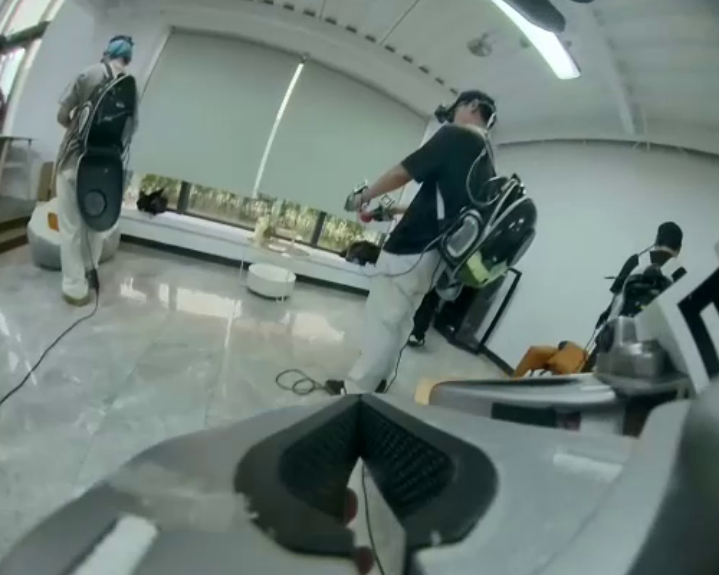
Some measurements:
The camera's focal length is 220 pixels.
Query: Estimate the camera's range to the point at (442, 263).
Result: Estimated at 86.0 cm.
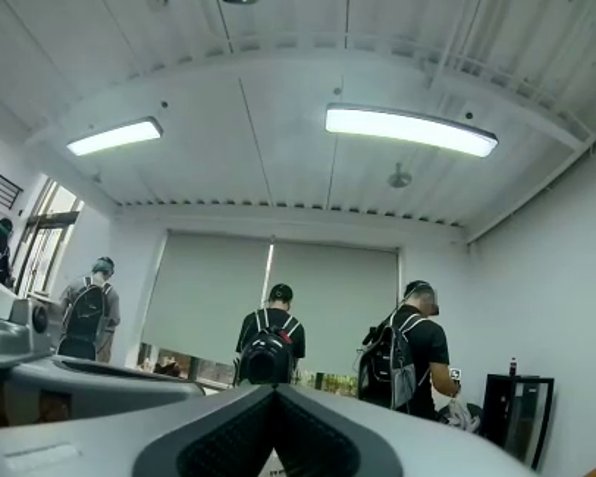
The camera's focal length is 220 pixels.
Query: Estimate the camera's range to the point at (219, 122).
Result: Estimated at 178.1 cm.
